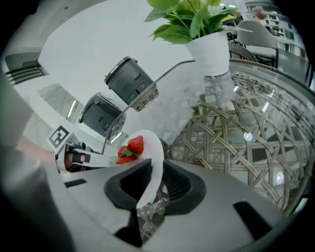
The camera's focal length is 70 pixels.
Estimate how far the point at (100,88) lies from the point at (111,93) in the physical scene.
(a) 0.14 meters (b) 0.28 meters
=> (b)
What's the camera depth reading for the point at (145,84)?
(a) 1.03 meters (b) 0.71 meters
=> (a)
Can you tell if the point at (101,81) is more than 0.7 meters away from the camera?
(a) Yes (b) No
=> (a)
What is the depth separation between the point at (98,133) and the point at (111,93), the farther of the two?
(a) 0.10 meters (b) 0.21 meters
=> (b)
the depth at the point at (119,110)?
(a) 1.40 meters (b) 2.70 meters
=> (a)
I want to know how far the point at (100,88) is from the camera.
(a) 0.28 meters (b) 0.60 meters (c) 1.31 meters
=> (c)
